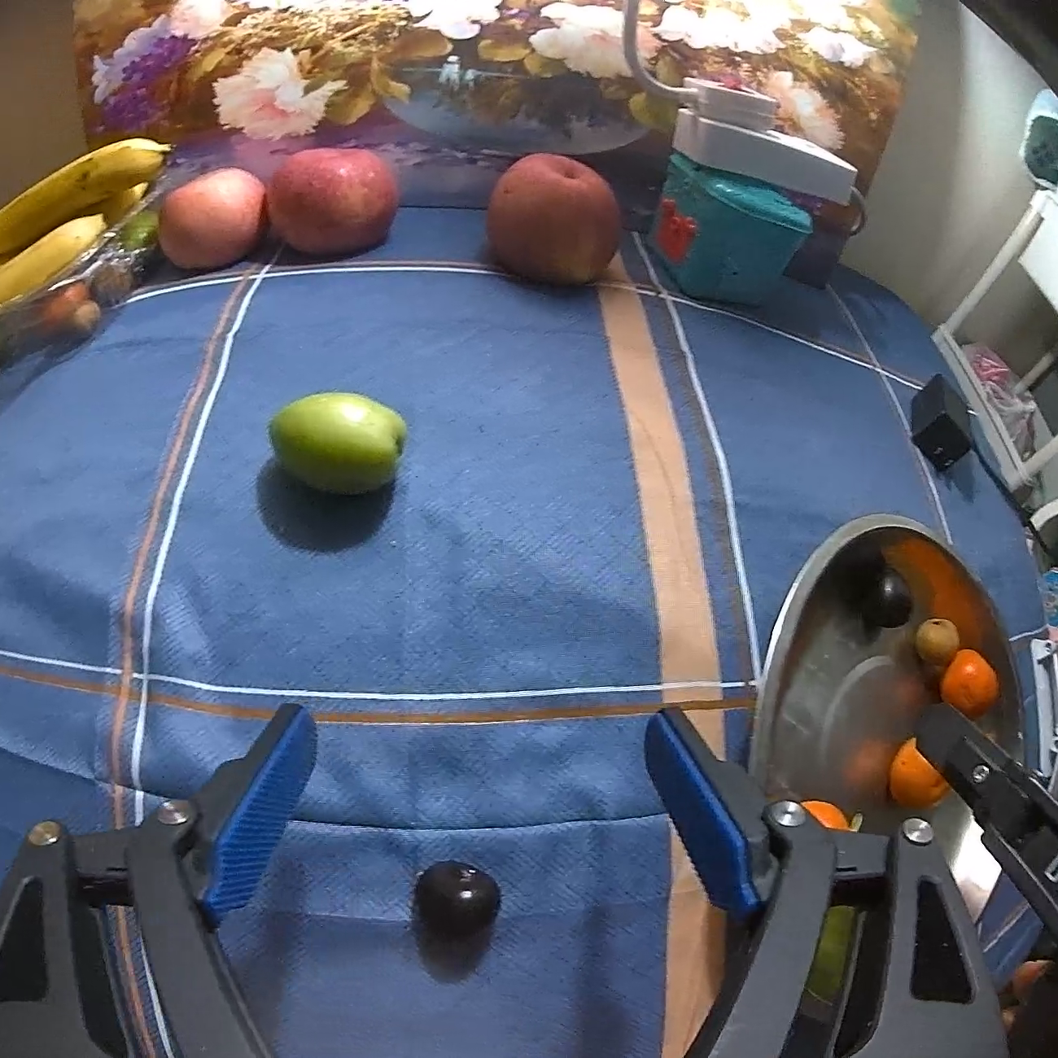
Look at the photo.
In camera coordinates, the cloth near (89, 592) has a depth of 15.8 centimeters.
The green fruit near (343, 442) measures 3.5 centimeters across.
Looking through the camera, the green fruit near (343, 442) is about 15.9 centimeters away.
